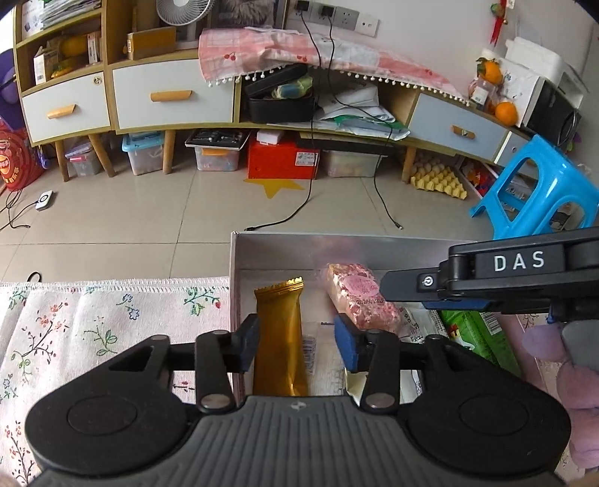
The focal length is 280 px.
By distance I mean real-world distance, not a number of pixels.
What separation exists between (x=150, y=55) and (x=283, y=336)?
2.586 feet

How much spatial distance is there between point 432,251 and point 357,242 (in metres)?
0.09

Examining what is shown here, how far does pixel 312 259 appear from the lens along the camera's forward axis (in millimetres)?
233

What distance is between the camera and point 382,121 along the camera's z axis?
2.483 ft

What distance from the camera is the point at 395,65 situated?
0.67 meters

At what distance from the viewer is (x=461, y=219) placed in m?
0.94

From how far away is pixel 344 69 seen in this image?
64.1cm

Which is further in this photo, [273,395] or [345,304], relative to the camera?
[345,304]

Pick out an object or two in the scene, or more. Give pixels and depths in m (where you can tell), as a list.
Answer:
- open box (374, 249): 0.239 m
- gold wrapper (280, 337): 0.180 m
- floral cloth (94, 322): 0.173 m
- pink rice-cake pack (359, 300): 0.188 m
- blue stool (539, 187)

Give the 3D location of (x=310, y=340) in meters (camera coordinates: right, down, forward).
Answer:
(0.009, 0.060, 0.188)

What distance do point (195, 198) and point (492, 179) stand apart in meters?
1.22

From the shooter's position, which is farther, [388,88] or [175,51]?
[388,88]

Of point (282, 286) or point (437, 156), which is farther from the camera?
point (437, 156)

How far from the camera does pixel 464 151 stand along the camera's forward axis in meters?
0.87

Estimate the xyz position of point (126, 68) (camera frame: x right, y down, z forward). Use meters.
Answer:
(-0.462, -0.504, 0.521)

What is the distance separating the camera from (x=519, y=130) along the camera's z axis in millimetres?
780

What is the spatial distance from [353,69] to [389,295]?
0.74 metres

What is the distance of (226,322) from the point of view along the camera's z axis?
200 mm
